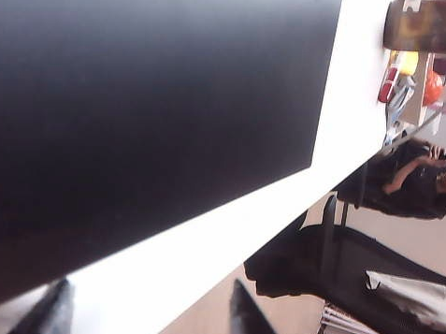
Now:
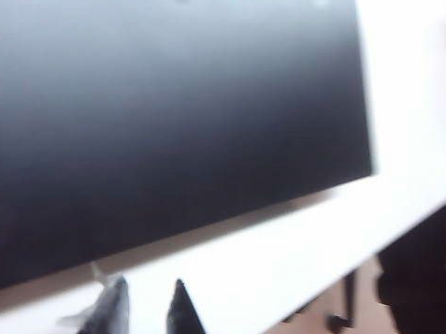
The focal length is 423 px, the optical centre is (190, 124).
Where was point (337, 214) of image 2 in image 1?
[266, 195]
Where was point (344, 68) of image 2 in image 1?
[317, 63]
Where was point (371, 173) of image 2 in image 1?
[310, 166]
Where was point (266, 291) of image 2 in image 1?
[200, 266]
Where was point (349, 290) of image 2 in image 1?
hidden
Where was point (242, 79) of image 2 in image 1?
[246, 65]
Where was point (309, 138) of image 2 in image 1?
[278, 131]
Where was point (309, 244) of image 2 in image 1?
[241, 222]
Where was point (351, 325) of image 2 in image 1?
hidden
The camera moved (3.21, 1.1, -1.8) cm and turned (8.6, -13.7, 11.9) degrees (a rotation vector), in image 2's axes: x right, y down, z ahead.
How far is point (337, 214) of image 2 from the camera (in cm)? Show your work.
In image 1: (266, 195)
Lens distortion: small
Without the rotation = (266, 195) rotated by (-8.6, 13.7, -11.9) degrees = (404, 240)
Parallax in x = 404 - 337 = 67 px
Pixels from centre = 404 - 190 = 214 px
Depth = (focal length * move right - pixels from centre * move ahead) / parallax = (423 * 3.21 - 214 * (-1.8)) / 67 = (1357.83 - (-385.2)) / 67 = 1743.03 / 67 = 26.0 cm
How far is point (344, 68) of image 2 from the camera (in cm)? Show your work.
In image 1: (317, 63)
Lens distortion: small
Without the rotation = (317, 63) rotated by (-8.6, 13.7, -11.9) degrees = (424, 86)
Parallax in x = 424 - 344 = 80 px
Pixels from centre = 424 - 190 = 234 px
Depth = (focal length * move right - pixels from centre * move ahead) / parallax = (423 * 3.21 - 234 * (-1.8)) / 80 = (1357.83 - (-421.2)) / 80 = 1779.03 / 80 = 22.2 cm
